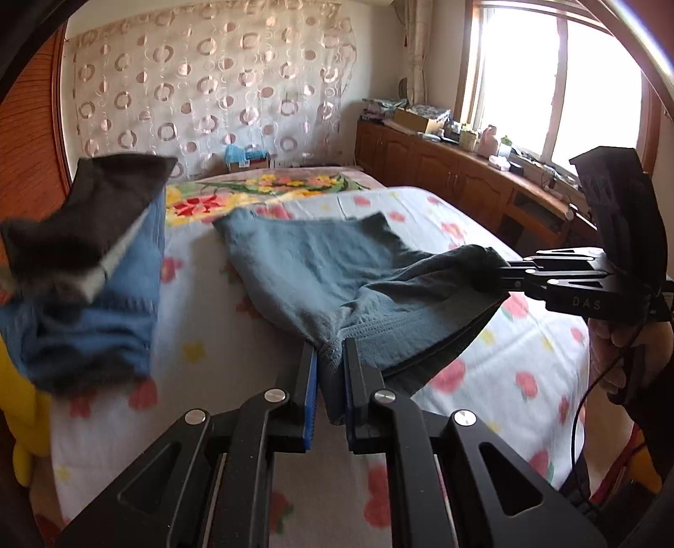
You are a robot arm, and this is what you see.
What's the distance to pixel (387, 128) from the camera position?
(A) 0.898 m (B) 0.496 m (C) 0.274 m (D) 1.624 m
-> (D)
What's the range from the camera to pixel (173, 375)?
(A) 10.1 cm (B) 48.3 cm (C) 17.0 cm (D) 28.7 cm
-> (C)
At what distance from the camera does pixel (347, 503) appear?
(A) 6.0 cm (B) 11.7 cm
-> (B)
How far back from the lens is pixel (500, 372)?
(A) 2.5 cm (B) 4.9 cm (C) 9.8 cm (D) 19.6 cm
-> (D)
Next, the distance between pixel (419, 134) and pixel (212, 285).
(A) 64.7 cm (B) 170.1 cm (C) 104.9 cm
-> (B)
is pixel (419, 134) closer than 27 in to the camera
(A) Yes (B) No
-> (B)
